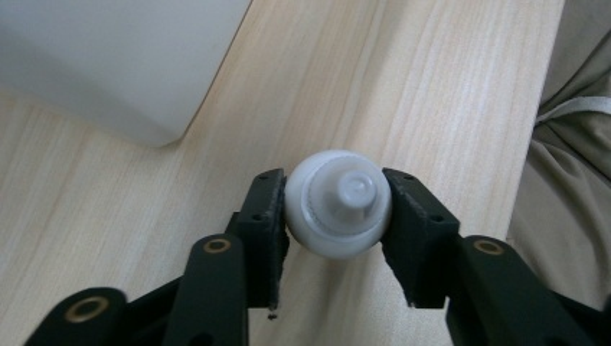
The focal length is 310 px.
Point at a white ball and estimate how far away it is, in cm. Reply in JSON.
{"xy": [339, 203], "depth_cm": 7.8}
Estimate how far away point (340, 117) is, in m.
0.143
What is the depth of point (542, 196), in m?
0.223
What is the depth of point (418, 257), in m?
0.075
